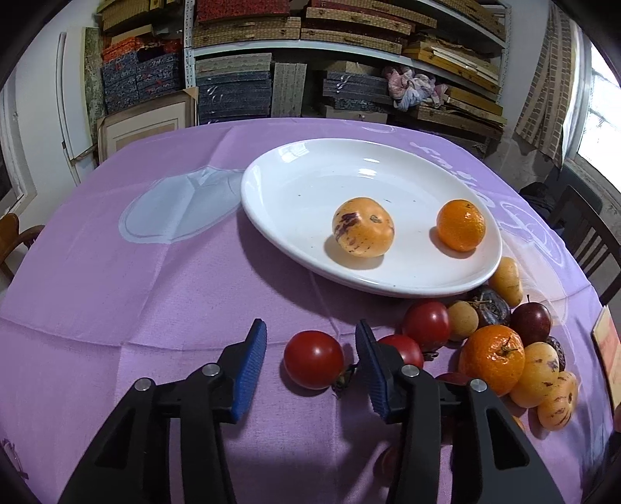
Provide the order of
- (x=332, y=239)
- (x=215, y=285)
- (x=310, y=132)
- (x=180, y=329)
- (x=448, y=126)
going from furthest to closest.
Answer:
(x=448, y=126) > (x=310, y=132) > (x=332, y=239) > (x=215, y=285) > (x=180, y=329)

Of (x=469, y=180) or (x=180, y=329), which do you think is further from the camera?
(x=469, y=180)

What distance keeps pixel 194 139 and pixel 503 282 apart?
1.780 feet

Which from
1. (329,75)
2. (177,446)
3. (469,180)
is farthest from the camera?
(329,75)

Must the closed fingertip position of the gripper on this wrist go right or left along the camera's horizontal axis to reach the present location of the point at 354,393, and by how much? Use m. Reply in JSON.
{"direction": "right", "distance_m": 0.024}

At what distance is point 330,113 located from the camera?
107.8 cm

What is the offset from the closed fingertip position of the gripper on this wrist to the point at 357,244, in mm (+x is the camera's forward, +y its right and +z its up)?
(23, 30, 48)

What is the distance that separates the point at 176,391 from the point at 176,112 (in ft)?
4.21

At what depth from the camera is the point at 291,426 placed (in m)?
0.10

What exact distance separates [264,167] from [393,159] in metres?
0.17

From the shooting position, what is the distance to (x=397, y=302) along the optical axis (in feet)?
0.52

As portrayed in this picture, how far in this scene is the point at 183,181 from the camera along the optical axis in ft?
0.89

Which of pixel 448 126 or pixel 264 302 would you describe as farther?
pixel 448 126

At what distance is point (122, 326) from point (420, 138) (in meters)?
0.68

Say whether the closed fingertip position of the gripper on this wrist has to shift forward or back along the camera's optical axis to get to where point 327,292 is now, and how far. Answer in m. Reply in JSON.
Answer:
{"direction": "forward", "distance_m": 0.034}

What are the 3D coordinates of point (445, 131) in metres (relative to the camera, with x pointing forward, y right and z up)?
(1.090, 0.789, 0.790)

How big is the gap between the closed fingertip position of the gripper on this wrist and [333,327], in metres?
0.02

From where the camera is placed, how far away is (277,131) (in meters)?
0.42

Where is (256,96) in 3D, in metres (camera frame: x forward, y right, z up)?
(0.983, -0.287, 0.867)

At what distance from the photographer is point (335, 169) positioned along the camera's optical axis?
0.918ft

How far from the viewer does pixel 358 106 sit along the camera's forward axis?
41.66 inches

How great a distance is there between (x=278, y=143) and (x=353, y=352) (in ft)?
1.19

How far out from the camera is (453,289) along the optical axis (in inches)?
4.97

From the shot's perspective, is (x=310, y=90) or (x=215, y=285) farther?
(x=310, y=90)

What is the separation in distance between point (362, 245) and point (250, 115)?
1248 mm

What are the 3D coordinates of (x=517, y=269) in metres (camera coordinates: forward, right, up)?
(0.146, 0.173, -0.004)

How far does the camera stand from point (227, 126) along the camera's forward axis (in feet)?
1.51
